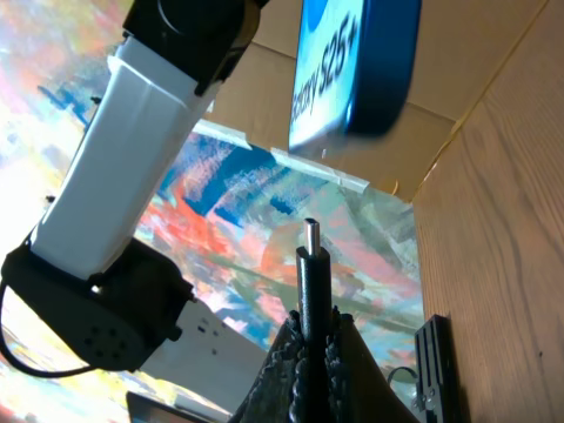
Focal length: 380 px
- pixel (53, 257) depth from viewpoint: 29.2 centimetres
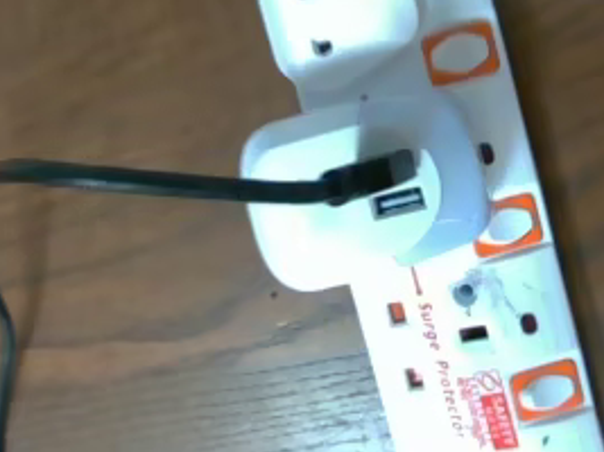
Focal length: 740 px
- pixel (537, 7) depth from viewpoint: 23.2 centimetres
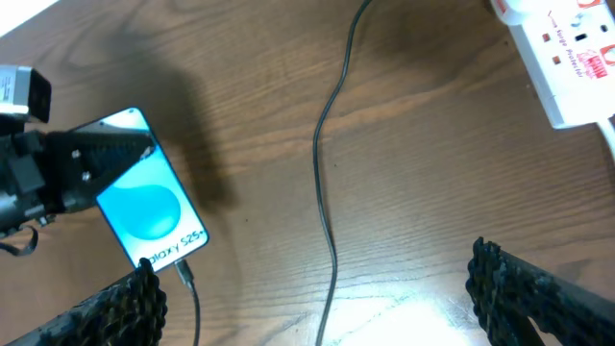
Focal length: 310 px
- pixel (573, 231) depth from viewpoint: 28.0 centimetres
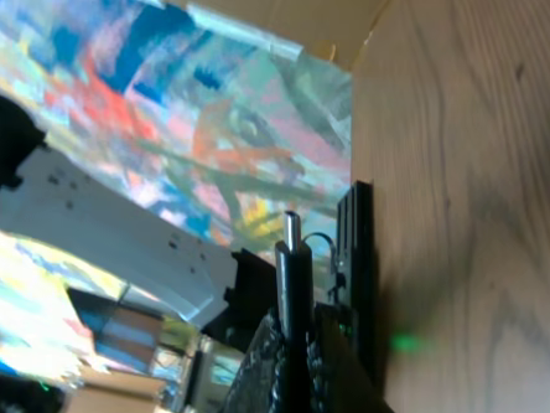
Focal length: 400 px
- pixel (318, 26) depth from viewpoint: 74.6 centimetres
